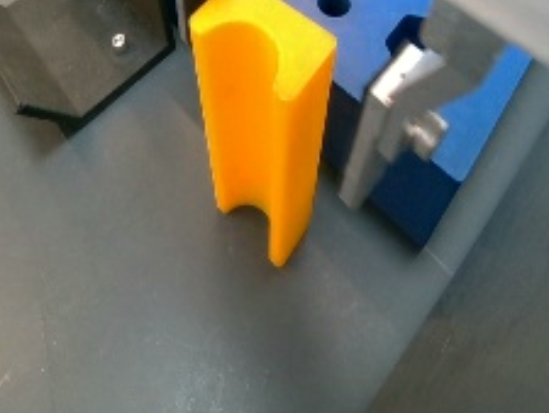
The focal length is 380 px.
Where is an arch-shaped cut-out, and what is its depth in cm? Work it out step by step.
Pixel: (264, 67)
Edge pixels: (204, 112), (320, 130)
Apparent size = sqrt((320 - 204)^2 + (130 - 112)^2) = 117 px
Actual size ≈ 4.9 cm
Distance = focal length * actual size / apparent size = 380 * 4.9 / 117 = 15.9 cm
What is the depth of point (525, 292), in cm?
15.9
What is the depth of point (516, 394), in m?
0.133
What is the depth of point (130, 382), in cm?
18.1
